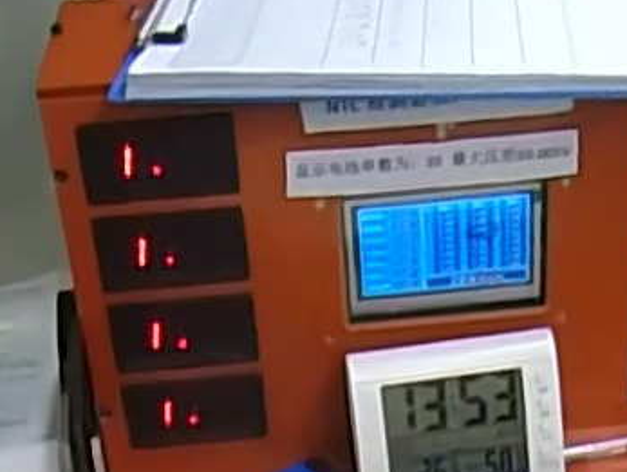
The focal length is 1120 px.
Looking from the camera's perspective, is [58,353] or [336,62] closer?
[336,62]

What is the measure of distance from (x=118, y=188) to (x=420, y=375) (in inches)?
7.26

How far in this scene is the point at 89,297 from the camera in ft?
1.999

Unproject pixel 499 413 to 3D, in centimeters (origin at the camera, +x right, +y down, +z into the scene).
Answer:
(9.9, 9.4, 59.1)

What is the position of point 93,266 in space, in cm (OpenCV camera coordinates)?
(-11.8, 1.7, 60.1)

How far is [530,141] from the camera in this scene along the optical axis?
58.3 cm

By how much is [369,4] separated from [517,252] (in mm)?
154

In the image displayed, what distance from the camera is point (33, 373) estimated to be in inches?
24.10

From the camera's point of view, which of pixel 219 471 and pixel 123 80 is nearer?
pixel 123 80

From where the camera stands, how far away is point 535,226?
1.987 ft

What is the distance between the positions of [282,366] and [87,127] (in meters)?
0.168

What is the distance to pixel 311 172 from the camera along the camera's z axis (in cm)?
58.5

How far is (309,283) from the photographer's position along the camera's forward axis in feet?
1.997

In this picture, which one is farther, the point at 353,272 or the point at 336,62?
the point at 353,272

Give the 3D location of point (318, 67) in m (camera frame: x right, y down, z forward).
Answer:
(0.003, -0.080, 0.545)

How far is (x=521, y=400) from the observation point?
59.0cm

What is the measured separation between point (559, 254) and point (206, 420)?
22.0 centimetres

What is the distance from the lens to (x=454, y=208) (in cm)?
60.2

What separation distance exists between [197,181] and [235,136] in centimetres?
3.2

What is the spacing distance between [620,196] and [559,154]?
0.139 feet

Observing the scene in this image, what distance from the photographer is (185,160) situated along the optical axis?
579 mm
